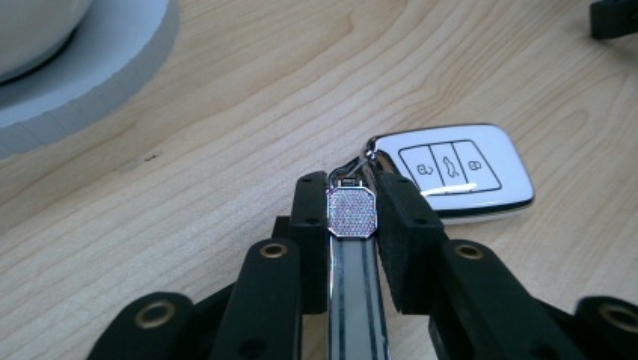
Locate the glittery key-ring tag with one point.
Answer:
[350, 211]

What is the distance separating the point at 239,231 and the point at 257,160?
33mm

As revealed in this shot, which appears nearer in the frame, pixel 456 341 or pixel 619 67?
pixel 456 341

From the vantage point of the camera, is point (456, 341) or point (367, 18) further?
point (367, 18)

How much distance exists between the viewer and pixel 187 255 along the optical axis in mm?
121

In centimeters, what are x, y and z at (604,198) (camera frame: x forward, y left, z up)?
(14.8, -13.0, -0.8)

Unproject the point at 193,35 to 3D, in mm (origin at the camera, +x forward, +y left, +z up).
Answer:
(176, 67, 78)

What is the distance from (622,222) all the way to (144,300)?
0.18m

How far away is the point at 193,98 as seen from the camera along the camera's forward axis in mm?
155

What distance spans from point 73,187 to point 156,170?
3.1 centimetres

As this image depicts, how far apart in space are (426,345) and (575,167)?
0.373ft

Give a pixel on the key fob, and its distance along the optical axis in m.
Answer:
(451, 170), 0.126 m

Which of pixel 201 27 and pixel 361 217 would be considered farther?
pixel 201 27

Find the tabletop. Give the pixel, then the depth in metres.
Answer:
(226, 136), 0.147 metres

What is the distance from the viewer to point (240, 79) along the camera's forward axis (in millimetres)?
164

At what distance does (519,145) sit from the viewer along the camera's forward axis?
6.22 inches

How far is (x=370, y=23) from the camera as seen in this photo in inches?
7.58

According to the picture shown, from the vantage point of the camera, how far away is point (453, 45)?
18.9cm

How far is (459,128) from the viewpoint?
0.13 meters

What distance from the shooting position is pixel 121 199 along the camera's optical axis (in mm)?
129
